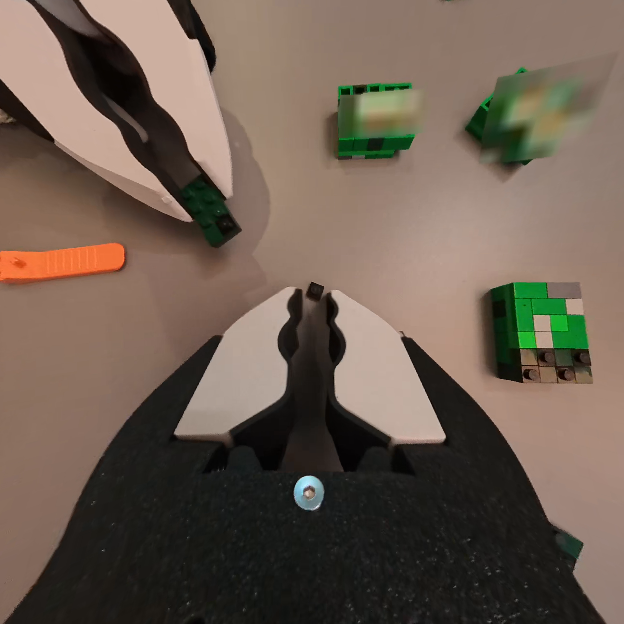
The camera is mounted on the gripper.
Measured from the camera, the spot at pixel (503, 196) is 15.1 cm away.
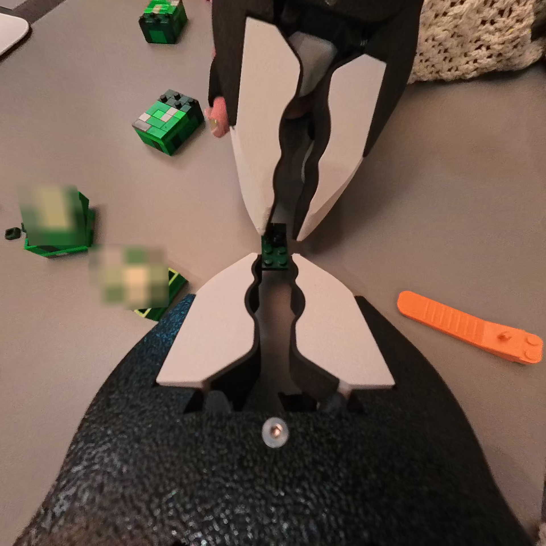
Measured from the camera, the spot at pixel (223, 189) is 18.0 cm away.
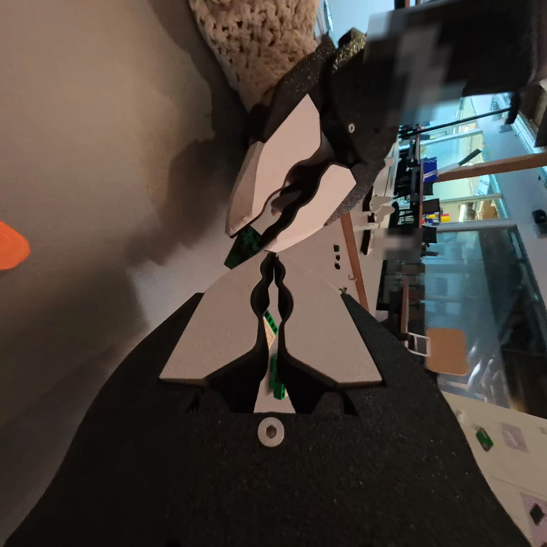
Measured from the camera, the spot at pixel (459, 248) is 476.6 cm away.
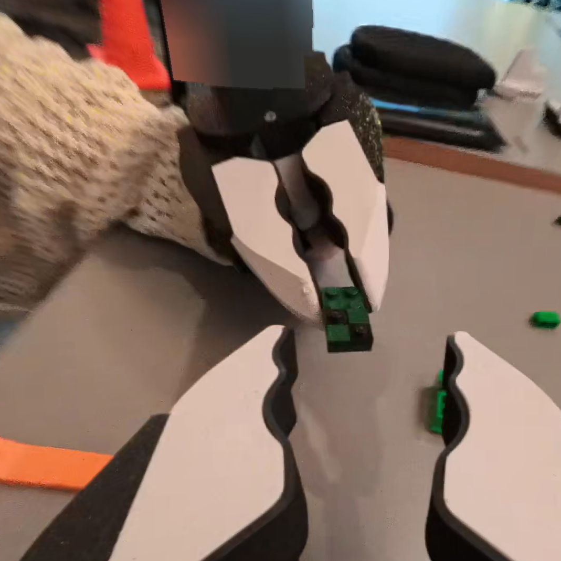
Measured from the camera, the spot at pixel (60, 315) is 25.6 cm away.
